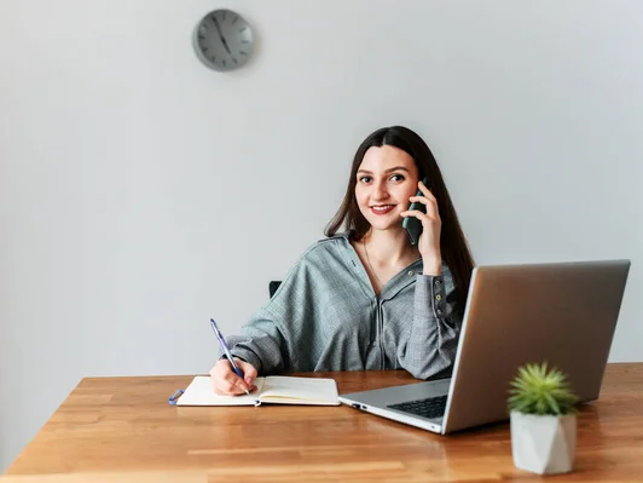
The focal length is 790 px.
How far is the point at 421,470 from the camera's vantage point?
119cm

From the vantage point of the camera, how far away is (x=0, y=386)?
3.11 m

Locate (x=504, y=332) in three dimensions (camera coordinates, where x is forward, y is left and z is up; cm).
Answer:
(135, -31, -15)

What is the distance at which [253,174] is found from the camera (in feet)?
10.6

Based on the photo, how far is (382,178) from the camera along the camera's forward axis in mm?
2142

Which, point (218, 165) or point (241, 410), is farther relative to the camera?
point (218, 165)

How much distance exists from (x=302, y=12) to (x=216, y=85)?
46 centimetres

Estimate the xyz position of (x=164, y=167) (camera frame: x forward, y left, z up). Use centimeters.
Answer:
(317, 63, 30)

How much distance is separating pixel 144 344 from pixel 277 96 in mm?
1144

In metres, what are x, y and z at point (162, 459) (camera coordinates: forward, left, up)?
(1.25, 0.25, -0.34)

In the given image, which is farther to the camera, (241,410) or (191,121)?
(191,121)

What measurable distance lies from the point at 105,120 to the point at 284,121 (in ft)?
2.34

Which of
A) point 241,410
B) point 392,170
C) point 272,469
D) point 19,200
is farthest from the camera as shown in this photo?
point 19,200

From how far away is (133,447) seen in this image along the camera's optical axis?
1312 mm

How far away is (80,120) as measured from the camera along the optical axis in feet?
10.2

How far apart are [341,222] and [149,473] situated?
1.24m

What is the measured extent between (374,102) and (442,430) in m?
2.14

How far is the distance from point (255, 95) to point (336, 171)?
454 mm

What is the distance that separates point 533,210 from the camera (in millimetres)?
3438

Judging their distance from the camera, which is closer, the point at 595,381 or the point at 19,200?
the point at 595,381

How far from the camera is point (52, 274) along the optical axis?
3121 mm

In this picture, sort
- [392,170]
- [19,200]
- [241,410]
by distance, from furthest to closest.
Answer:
[19,200], [392,170], [241,410]

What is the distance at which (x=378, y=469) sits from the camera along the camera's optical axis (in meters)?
1.19
